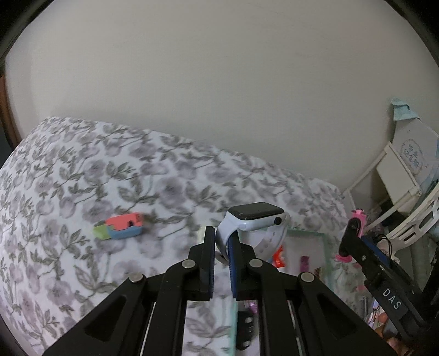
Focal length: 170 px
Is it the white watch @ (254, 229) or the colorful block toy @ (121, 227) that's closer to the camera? white watch
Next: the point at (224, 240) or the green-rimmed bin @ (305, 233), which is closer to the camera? point at (224, 240)
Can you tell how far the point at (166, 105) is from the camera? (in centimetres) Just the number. 41.9
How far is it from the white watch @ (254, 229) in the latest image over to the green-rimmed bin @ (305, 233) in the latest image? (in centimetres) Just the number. 30.9
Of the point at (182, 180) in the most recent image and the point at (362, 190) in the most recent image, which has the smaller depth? point at (182, 180) in the most recent image
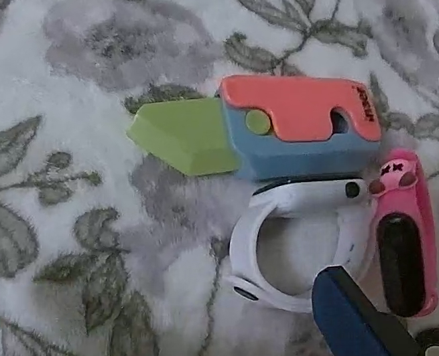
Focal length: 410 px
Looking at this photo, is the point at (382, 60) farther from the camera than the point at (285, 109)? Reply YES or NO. YES
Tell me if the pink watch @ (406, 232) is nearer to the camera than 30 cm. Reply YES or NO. YES
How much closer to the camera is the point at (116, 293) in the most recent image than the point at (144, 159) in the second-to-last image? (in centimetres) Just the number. 25.6
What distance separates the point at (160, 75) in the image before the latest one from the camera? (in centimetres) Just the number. 35.3
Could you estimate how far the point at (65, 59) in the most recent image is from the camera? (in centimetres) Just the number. 15.7
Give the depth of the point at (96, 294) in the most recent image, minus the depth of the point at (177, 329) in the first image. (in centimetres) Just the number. 9.1
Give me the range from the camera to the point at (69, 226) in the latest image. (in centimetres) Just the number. 13.7
